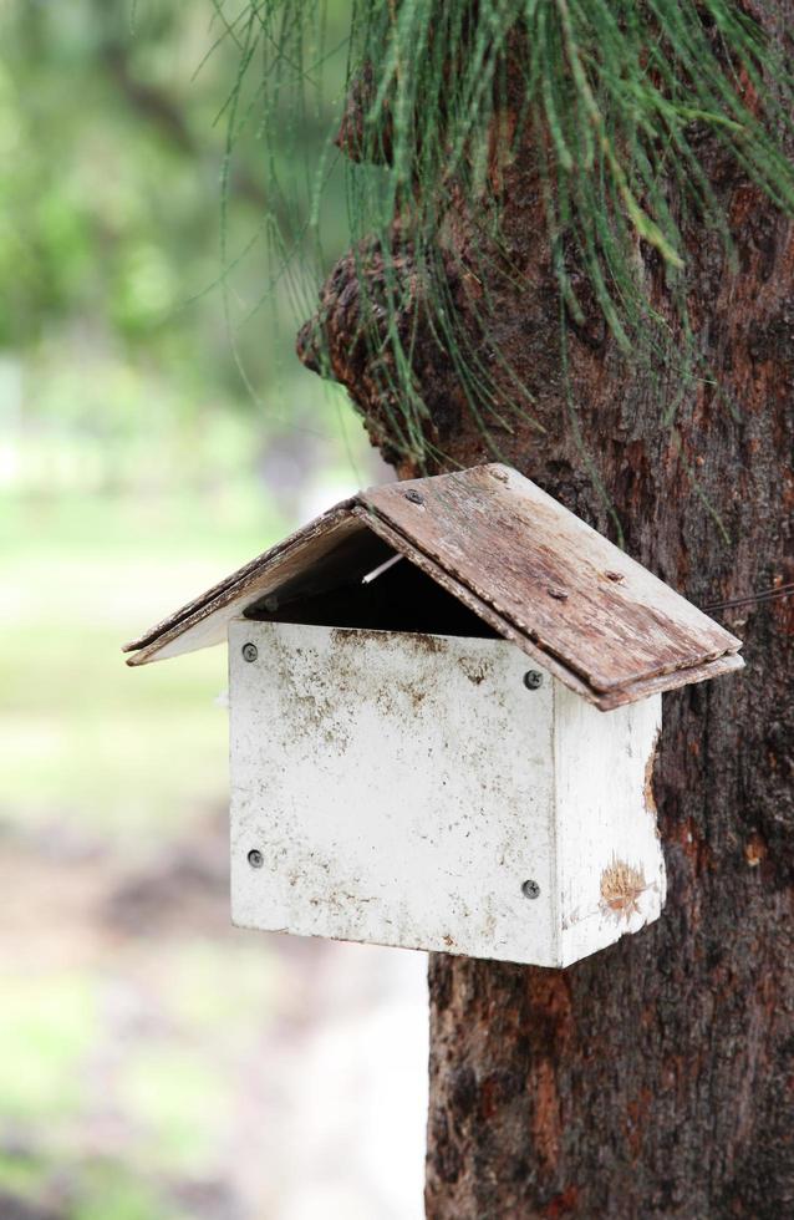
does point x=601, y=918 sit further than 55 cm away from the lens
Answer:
Yes
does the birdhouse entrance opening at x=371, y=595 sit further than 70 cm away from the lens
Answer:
Yes
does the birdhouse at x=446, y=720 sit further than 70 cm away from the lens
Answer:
Yes
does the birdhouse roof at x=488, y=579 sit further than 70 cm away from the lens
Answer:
Yes
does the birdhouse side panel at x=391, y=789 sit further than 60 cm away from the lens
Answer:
Yes
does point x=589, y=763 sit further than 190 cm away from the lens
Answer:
No
